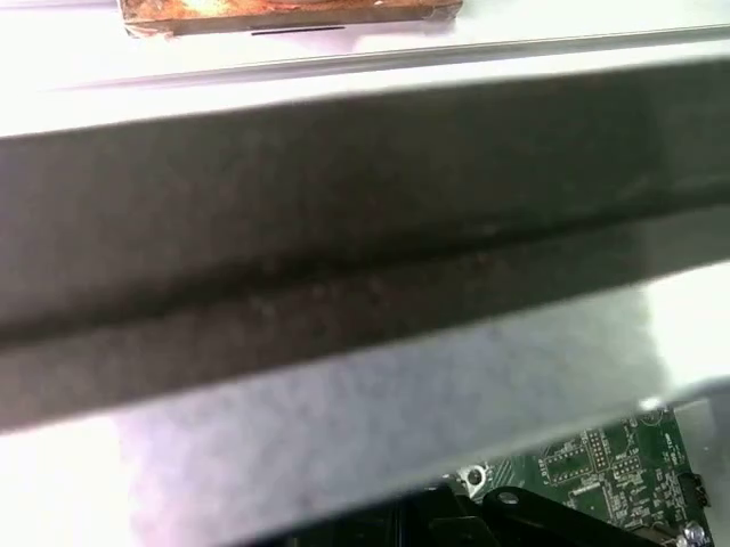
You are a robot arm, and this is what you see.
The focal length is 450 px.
the surface at [383, 17] depth (from camera)	220 mm
the surface at [608, 465] depth (from camera)	183 mm
the surface at [615, 431] depth (from camera)	186 mm
the surface at [351, 81] depth (from camera)	216 mm
the surface at [222, 21] depth (from camera)	199 mm
the surface at [22, 104] depth (from camera)	184 mm
viewer distance to the surface at [548, 488]	176 mm
d(the surface at [548, 488], the surface at [222, 21])	239 mm
